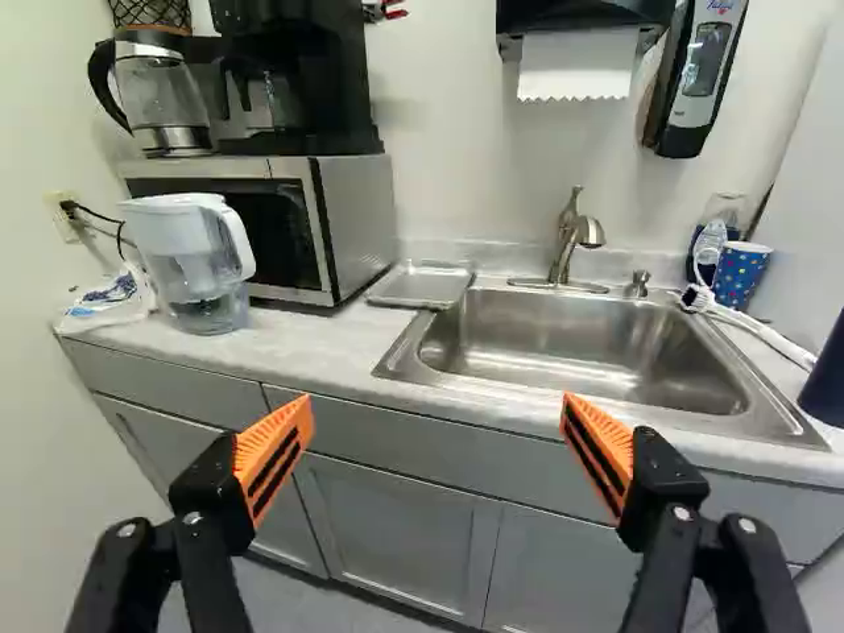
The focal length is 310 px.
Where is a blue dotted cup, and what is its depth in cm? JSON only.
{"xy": [740, 273], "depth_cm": 65.1}
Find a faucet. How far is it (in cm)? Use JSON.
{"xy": [567, 251], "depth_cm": 76.0}
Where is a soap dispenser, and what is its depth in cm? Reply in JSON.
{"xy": [696, 67], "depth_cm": 58.5}
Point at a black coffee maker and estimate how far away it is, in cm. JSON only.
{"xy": [298, 78], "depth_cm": 64.0}
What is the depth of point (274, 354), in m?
0.580
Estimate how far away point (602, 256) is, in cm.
85.9
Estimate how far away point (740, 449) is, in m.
0.383
